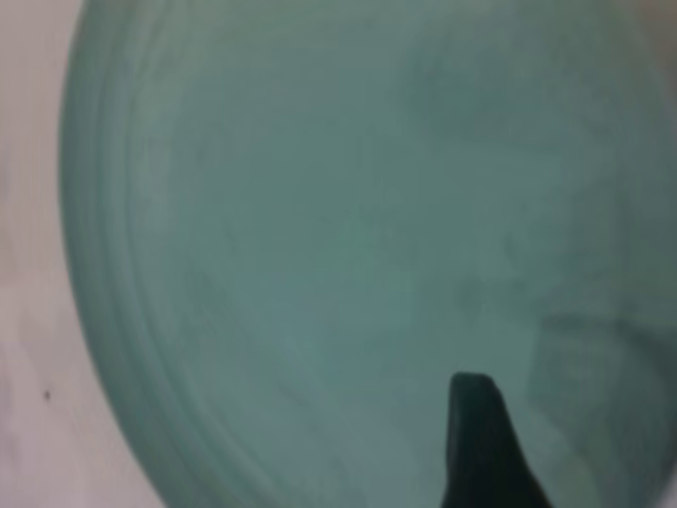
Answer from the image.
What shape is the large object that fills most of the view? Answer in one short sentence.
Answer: It looks round, with a curved rim.
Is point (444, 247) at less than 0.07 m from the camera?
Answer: No
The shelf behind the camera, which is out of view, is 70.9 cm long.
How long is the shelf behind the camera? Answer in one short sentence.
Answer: The shelf behind the camera is 70.9 cm long.
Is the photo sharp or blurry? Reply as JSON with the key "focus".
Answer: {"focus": "blurry"}
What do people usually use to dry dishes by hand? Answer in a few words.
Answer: A tea towel
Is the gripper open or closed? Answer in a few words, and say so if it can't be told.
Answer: Can't tell from this view
